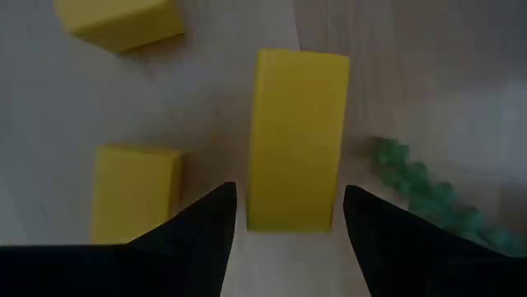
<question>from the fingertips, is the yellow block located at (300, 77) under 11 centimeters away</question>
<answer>yes</answer>
